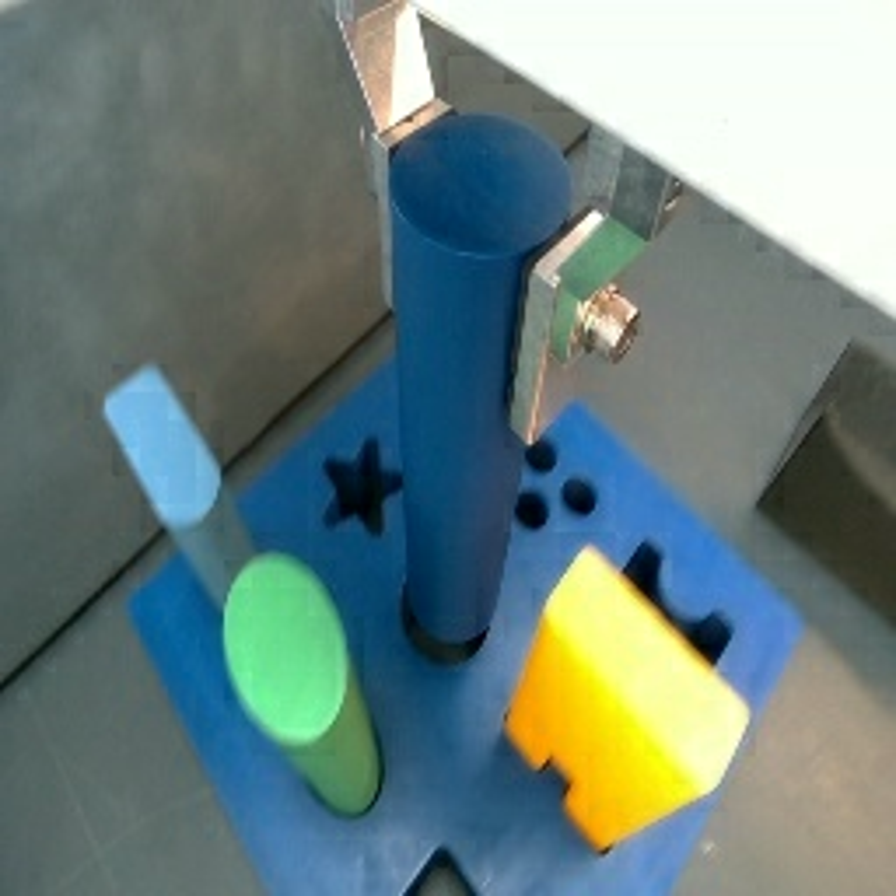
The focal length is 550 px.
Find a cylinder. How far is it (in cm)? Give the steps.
Location: (288, 659)
Endpoints: (242, 705), (353, 671)
Apparent size = √((353 − 242)² + (705 − 671)²) = 116 px
Real size ≈ 2.9 cm
Distance = focal length × real size / apparent size = 550 × 2.9 / 116 = 13.8 cm
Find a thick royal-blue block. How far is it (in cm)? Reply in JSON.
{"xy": [474, 197], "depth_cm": 12.1}
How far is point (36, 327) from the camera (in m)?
0.281
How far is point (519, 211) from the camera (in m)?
0.119
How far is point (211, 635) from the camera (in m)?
0.251
